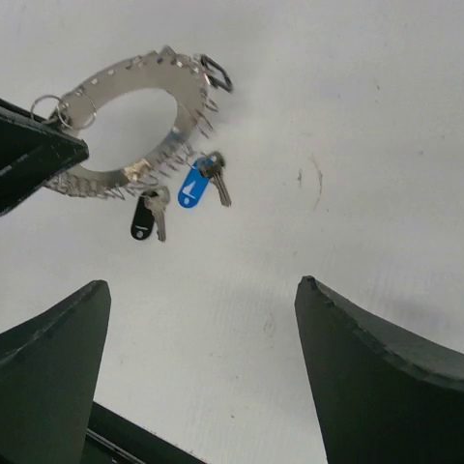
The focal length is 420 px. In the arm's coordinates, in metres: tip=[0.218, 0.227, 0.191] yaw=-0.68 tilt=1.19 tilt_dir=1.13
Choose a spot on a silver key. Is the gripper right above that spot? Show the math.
Silver key: pixel (158, 200)
Spot straight below the gripper: (332, 312)
Offset right in the picture ≈ -0.151 m
Offset up in the picture ≈ 0.107 m
Picture right, in the arm's axes = (cos(yaw), sin(yaw)) = (cos(-0.68), sin(-0.68)) = (0.778, -0.629)
Picture up, in the arm's axes = (-sin(yaw), cos(yaw)) = (0.629, 0.778)
Move = offset right · picture right + offset up · picture up = -0.151 · (0.778, -0.629) + 0.107 · (0.629, 0.778) = (-0.050, 0.178) m
New position = tip + move = (0.218, 0.227) + (-0.050, 0.178) = (0.168, 0.405) m
Distance to move = √((-0.050)² + 0.178²) = 0.185 m
Lined up (within 0.02 m)? 0.185 ≥ 0.02, so no
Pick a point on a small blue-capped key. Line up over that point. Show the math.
Small blue-capped key: pixel (194, 184)
Spot straight below the gripper: (332, 312)
Offset right in the picture ≈ -0.113 m
Offset up in the picture ≈ 0.117 m
Picture right, in the arm's axes = (cos(yaw), sin(yaw)) = (cos(-0.68), sin(-0.68)) = (0.778, -0.629)
Picture up, in the arm's axes = (-sin(yaw), cos(yaw)) = (0.629, 0.778)
Move = offset right · picture right + offset up · picture up = -0.113 · (0.778, -0.629) + 0.117 · (0.629, 0.778) = (-0.014, 0.162) m
New position = tip + move = (0.218, 0.227) + (-0.014, 0.162) = (0.204, 0.389) m
Distance to move = √((-0.014)² + 0.162²) = 0.163 m
Already lined up (within 0.02 m)? 0.163 ≥ 0.02, so no
